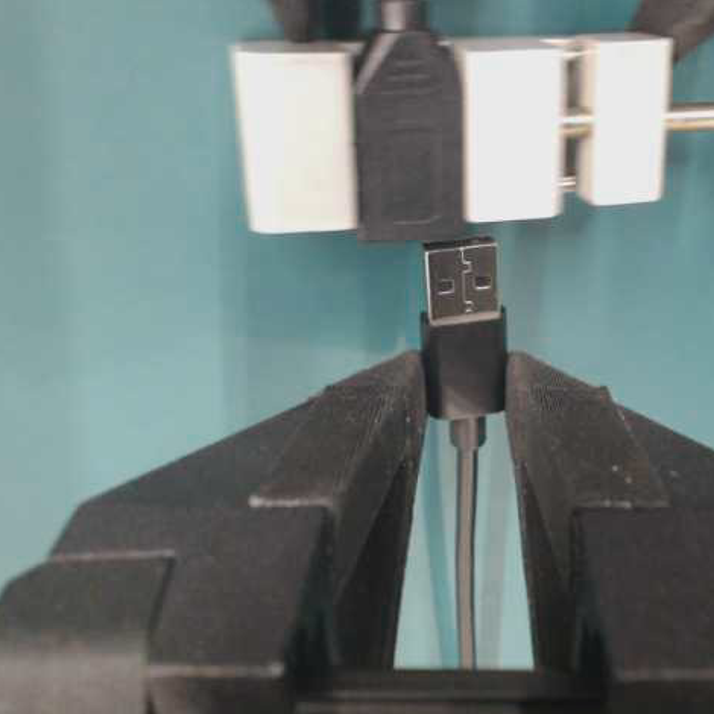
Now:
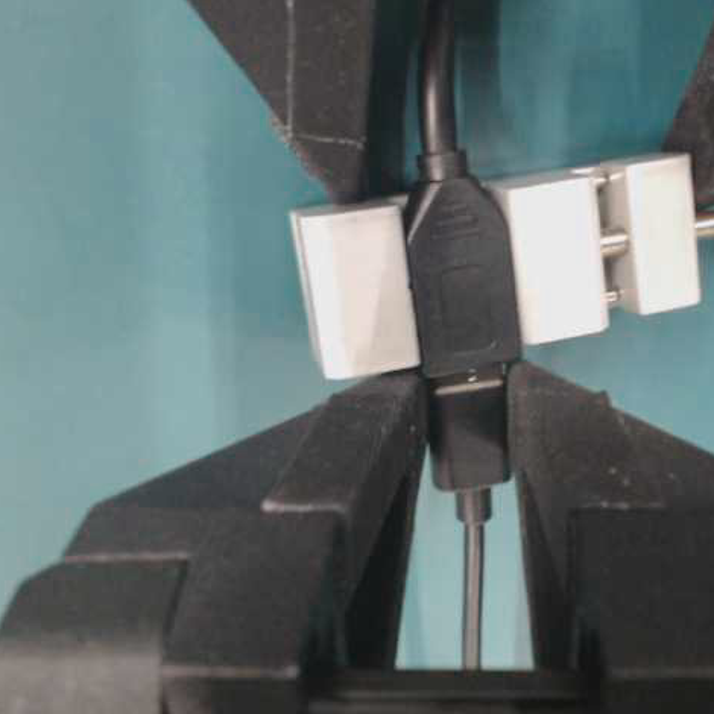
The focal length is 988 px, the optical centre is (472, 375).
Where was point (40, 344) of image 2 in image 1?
out of view
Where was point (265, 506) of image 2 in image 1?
on the gripper
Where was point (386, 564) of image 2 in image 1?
on the gripper
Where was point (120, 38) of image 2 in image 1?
out of view
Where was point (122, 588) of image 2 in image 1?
on the gripper
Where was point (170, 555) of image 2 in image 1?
on the gripper
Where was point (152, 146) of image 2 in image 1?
out of view
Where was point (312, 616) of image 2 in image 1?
on the gripper
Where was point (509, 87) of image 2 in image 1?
out of view
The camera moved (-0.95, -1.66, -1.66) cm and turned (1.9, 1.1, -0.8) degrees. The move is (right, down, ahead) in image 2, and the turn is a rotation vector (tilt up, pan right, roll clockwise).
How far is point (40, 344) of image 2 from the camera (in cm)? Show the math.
Same point in image 1: out of view, so can't triangulate
Depth ≈ 16.3 cm
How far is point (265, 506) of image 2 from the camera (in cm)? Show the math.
Same point in image 1: it moves with the camera, so can't triangulate
Depth ≈ 8.9 cm
